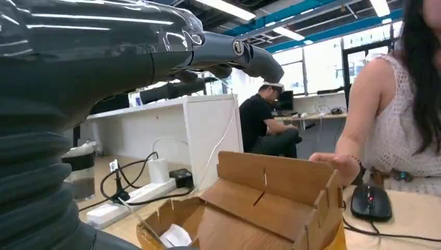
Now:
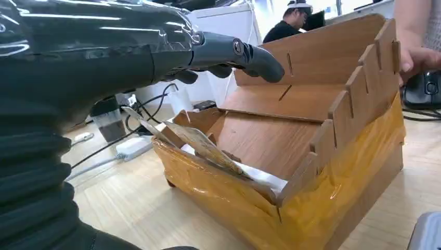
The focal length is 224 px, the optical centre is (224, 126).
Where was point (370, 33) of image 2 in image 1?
[324, 175]
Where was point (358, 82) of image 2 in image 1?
[313, 222]
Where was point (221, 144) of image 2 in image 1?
[199, 237]
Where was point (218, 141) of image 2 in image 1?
[196, 234]
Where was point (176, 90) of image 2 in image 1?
[157, 158]
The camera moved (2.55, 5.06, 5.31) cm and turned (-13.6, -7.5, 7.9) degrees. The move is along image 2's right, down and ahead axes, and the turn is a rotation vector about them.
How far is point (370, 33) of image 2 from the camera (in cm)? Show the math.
Same point in image 1: (324, 175)
Lens distortion: small
Corrected for the turn = (324, 175) rotated by (13.6, 7.5, -7.9) degrees = (362, 106)
Parallax in y = 106 - 33 = 73 px
Pixels from centre = 106 - 126 = -20 px
Depth = (focal length × move down - pixels from centre × move ahead) / parallax = (224 × 5.06 - (-20) × 5.31) / 73 = (1133.44 - (-106.2)) / 73 = 1239.64 / 73 = 17.0 cm
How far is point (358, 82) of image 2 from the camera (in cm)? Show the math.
Same point in image 1: (313, 222)
Lens distortion: small
Corrected for the turn = (313, 222) rotated by (13.6, 7.5, -7.9) degrees = (351, 153)
Parallax in y = 153 - 82 = 71 px
Pixels from centre = 153 - 126 = 27 px
Depth = (focal length × move down - pixels from centre × move ahead) / parallax = (224 × 5.06 - 27 × 5.31) / 71 = (1133.44 - 143.37) / 71 = 990.07 / 71 = 13.9 cm
